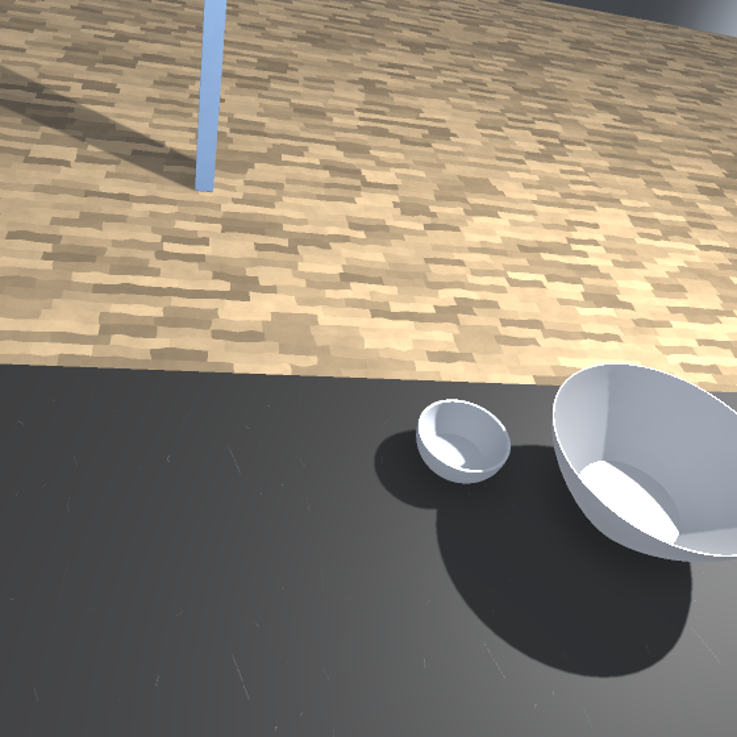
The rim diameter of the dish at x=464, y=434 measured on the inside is 9.5 cm.
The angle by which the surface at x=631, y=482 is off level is 0°.
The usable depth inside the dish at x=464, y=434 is 3.7 cm.
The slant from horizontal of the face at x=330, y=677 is 0°.
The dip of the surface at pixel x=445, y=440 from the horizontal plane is 2°.
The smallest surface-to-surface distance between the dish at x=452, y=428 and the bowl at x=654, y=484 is 4.6 cm.
